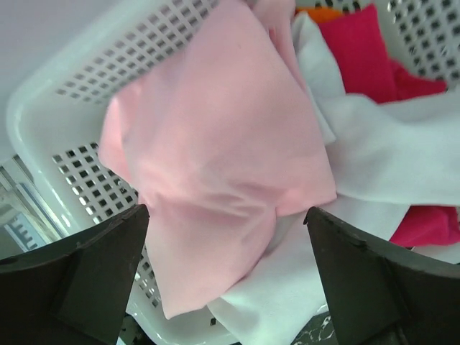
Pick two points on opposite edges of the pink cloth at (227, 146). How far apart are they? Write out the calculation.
True size ≈ 14.3 cm
Edges: (133, 186), (312, 112)
Size in the image = √((312 - 133)² + (186 - 112)²) = 194 px
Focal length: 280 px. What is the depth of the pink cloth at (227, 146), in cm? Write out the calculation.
Distance = focal length · true size / size in the image = 280 · 14.3 / 194 = 20.6 cm
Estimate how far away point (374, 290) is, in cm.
8.9
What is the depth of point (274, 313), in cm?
18.9
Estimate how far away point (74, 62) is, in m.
0.196
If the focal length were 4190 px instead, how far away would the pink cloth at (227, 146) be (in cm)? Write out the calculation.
Distance = focal length · true size / size in the image = 4190 · 14.3 / 194 = 308.9 cm
